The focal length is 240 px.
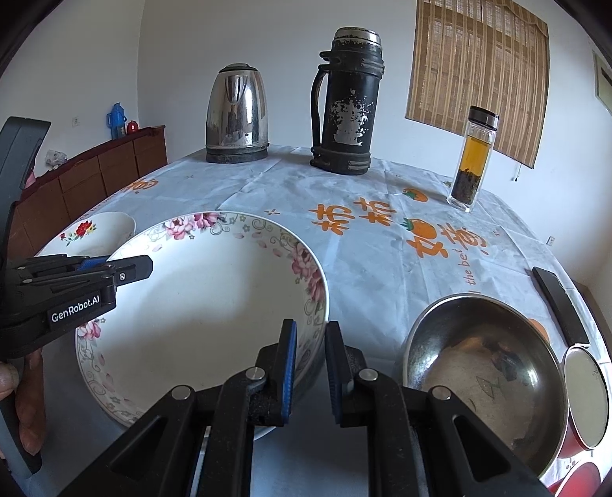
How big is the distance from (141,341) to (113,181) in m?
2.11

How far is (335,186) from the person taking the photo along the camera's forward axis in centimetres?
41.9

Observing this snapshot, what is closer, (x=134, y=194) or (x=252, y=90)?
(x=134, y=194)

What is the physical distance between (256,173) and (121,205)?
0.27 metres

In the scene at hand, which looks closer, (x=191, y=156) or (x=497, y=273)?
(x=497, y=273)

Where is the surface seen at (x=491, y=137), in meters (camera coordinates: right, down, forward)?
(0.353, -0.223, 0.325)

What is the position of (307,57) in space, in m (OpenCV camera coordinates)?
(0.006, -1.376, 1.333)

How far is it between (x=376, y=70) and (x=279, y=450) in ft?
1.82

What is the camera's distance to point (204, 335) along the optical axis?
147mm

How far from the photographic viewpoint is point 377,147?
1.62m

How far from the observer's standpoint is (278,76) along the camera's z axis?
4.788 feet

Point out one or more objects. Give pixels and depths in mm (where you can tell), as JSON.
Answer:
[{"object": "red-rimmed lid", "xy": [585, 399]}, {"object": "black remote", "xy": [561, 304]}, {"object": "steel bowl", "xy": [482, 379], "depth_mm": 103}]

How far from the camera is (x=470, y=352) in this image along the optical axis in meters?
0.12

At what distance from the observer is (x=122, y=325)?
5.27 inches

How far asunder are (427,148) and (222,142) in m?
1.55

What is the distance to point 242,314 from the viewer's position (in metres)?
0.16

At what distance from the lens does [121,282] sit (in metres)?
0.13

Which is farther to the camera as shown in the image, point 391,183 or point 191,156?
point 191,156
